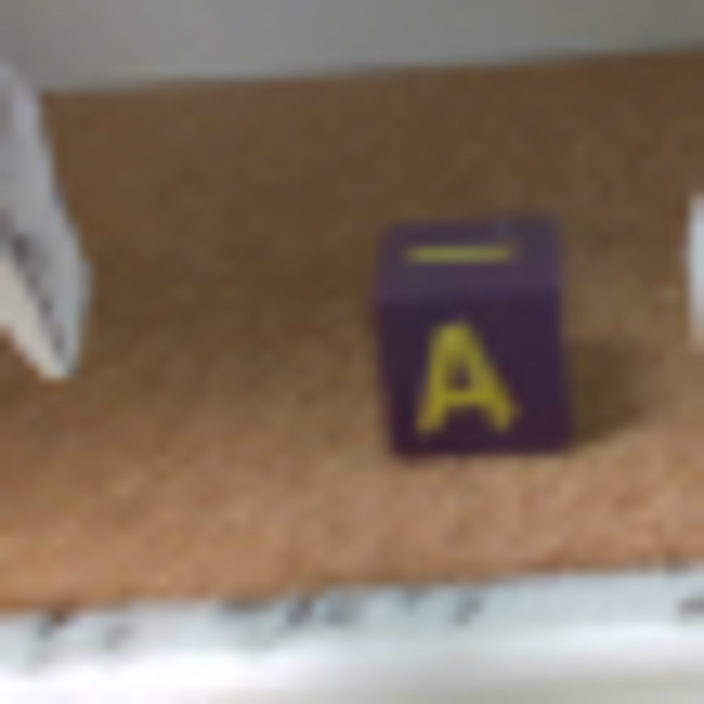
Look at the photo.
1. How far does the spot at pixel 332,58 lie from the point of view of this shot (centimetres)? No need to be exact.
Roughly 46 centimetres.
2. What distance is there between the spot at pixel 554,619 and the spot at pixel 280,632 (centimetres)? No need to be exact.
Roughly 4 centimetres in a straight line.
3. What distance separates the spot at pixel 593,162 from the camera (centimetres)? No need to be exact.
That's 37 centimetres.
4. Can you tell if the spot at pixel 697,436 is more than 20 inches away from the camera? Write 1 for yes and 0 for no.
0
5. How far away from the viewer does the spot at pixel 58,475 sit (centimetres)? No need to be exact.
Approximately 25 centimetres.
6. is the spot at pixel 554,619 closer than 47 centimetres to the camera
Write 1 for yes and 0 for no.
1
